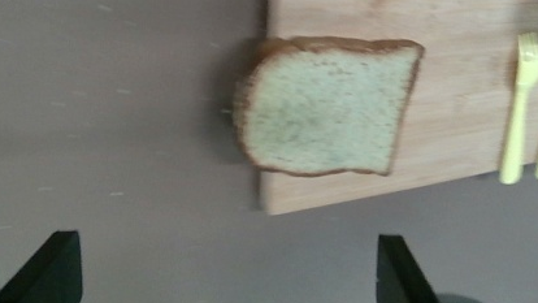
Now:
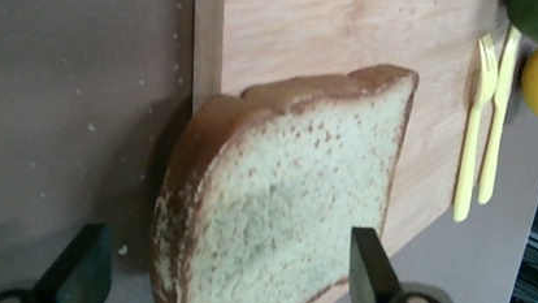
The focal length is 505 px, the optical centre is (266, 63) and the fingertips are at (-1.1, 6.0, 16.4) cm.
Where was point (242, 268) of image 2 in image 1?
[278, 130]
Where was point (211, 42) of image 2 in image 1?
[273, 10]
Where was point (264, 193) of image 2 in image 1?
[293, 92]
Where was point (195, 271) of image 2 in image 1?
[249, 119]
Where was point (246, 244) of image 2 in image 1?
[281, 117]
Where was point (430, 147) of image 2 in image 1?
[465, 111]
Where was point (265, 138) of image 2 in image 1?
[292, 61]
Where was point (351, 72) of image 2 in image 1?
[375, 40]
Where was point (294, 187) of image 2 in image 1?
[314, 95]
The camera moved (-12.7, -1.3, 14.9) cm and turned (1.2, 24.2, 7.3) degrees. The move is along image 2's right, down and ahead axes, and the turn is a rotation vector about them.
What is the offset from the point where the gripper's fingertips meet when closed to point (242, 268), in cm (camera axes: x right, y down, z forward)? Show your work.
Same point in image 1: (278, 130)
Lens distortion: small
Corrected for the turn = (278, 130) rotated by (-1.2, -24.2, -7.3) degrees = (64, 159)
Shift in x = 64 - 242 = -178 px
Pixels from centre = 64 - 266 = -202 px
Depth = (focal length · move right - pixels from centre · move ahead) / shift = (505 · (-12.7) - (-202) · 14.9) / (-178) = (-6413.5 - (-3009.8)) / (-178) = -3403.7 / (-178) = 19.1 cm
Right of the camera = (x - centre x) · depth / focal length = (242 - 266) · 19.1 / 505 = -0.9 cm
Down from the camera = (y - centre y) · depth / focal length = (268 - 63) · 19.1 / 505 = 7.8 cm
From the fingertips = (right, down, depth) - fingertips = (-0.9, 7.8, 19.1) - (-1.1, 6.0, 16.4) = (0.2, 1.8, 2.7) cm
Between the fingers? no
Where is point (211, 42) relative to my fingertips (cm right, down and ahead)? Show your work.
Same point in image 1: (273, 10)
Lens distortion: small
Corrected for the turn = (273, 10) rotated by (-1.2, -24.2, -7.3) degrees = (41, 31)
Shift in x = 41 - 211 = -170 px
Pixels from centre = 41 - 266 = -225 px
Depth = (focal length · move right - pixels from centre · move ahead) / shift = (505 · (-12.7) - (-225) · 14.9) / (-170) = (-6413.5 - (-3352.5)) / (-170) = -3061 / (-170) = 18.0 cm
Right of the camera = (x - centre x) · depth / focal length = (211 - 266) · 18.0 / 505 = -2.0 cm
Down from the camera = (y - centre y) · depth / focal length = (42 - 63) · 18.0 / 505 = -0.7 cm
From the fingertips = (right, down, depth) - fingertips = (-2.0, -0.7, 18.0) - (-1.1, 6.0, 16.4) = (-0.9, -6.7, 1.6) cm
Between the fingers? no
